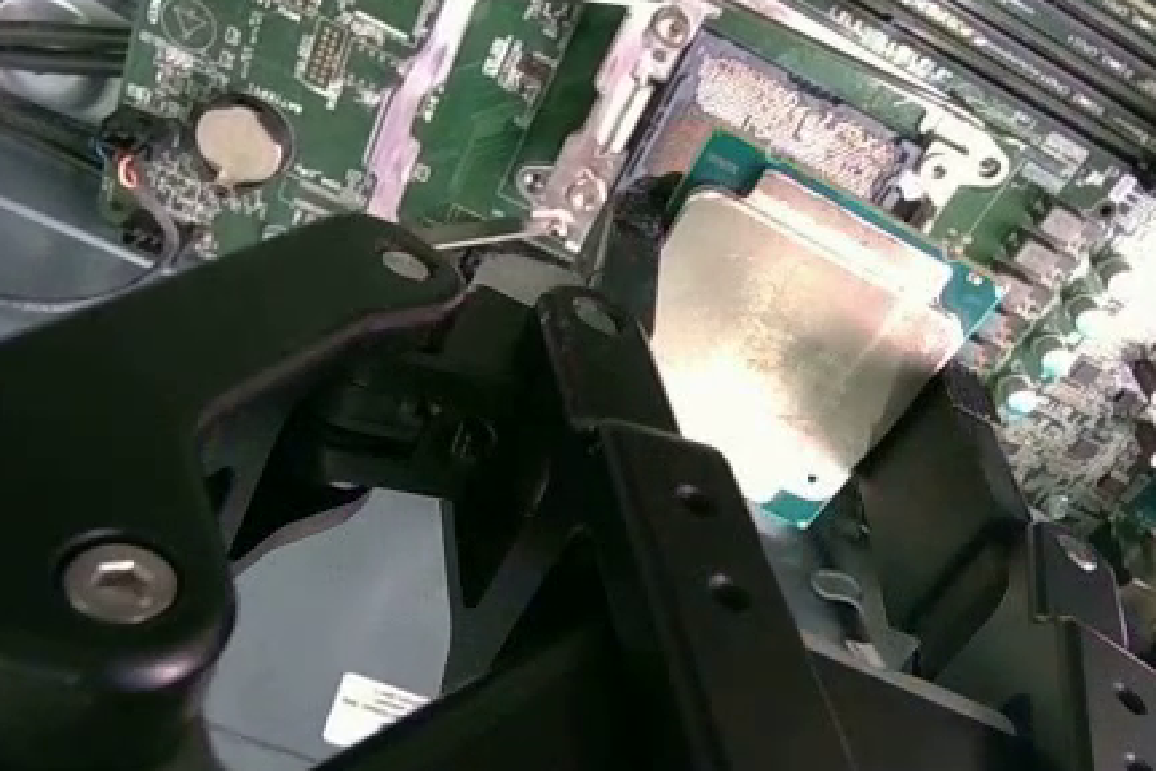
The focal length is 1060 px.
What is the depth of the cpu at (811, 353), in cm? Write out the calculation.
Real size ≈ 4.2 cm
Opposite edges: (658, 257), (903, 411)
Size in the image = sqrt((903 - 658)^2 + (411 - 257)^2) = 289 px
Depth = focal length * real size / size in the image = 1060 * 4.2 / 289 = 15.4 cm
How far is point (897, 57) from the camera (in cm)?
23.7
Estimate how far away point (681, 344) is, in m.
0.149
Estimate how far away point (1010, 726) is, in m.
0.097
